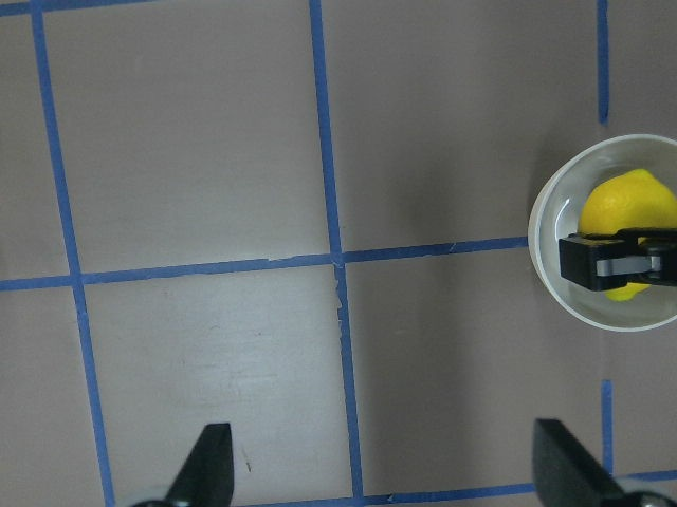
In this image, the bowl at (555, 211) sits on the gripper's right.
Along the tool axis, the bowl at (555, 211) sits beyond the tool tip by 0.285 metres.
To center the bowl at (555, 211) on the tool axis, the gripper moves 0.175 metres to the right and 0.065 metres up.
